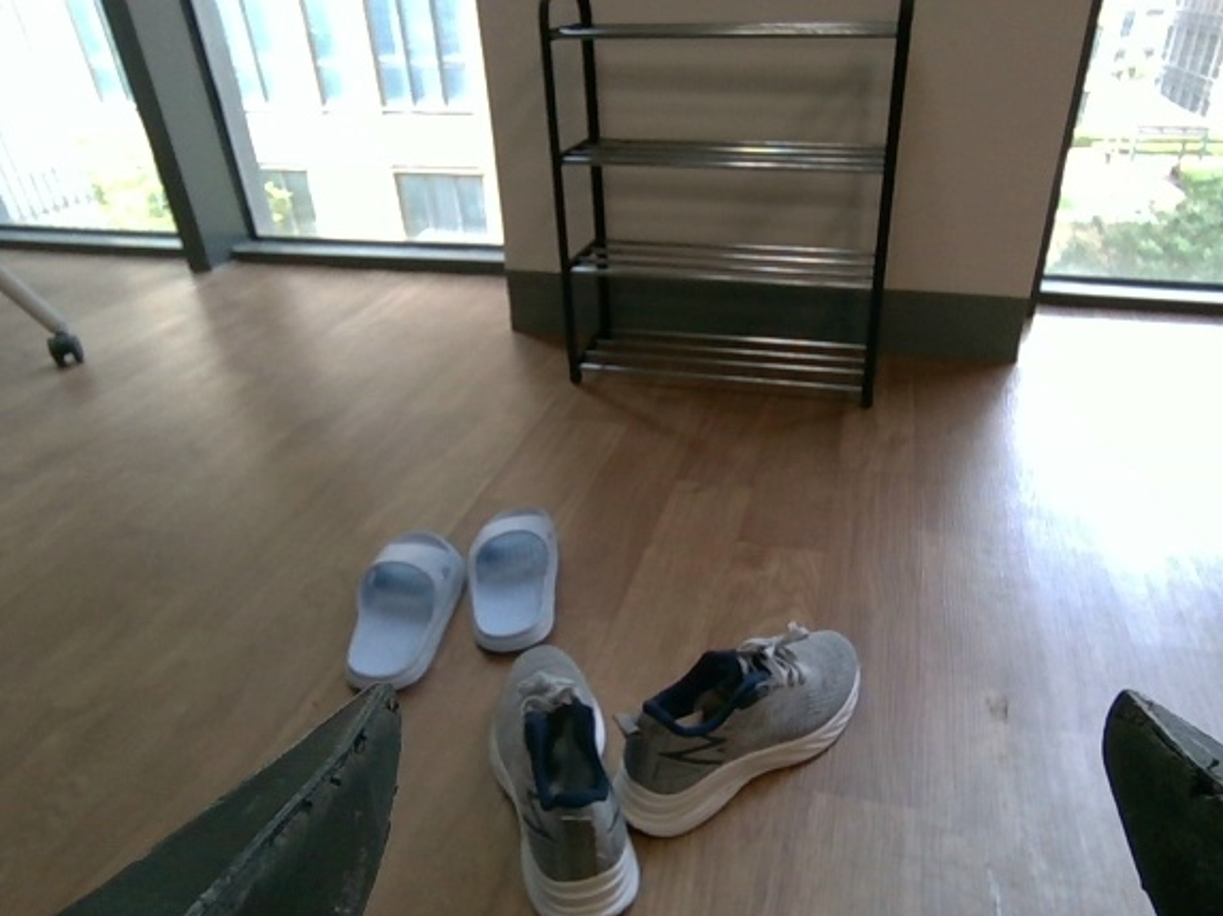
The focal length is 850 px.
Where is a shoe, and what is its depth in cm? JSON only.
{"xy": [756, 709], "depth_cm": 69.2}
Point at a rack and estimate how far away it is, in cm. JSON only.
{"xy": [605, 261], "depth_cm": 142.9}
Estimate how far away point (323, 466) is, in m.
1.148
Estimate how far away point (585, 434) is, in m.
1.231
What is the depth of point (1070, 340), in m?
1.521
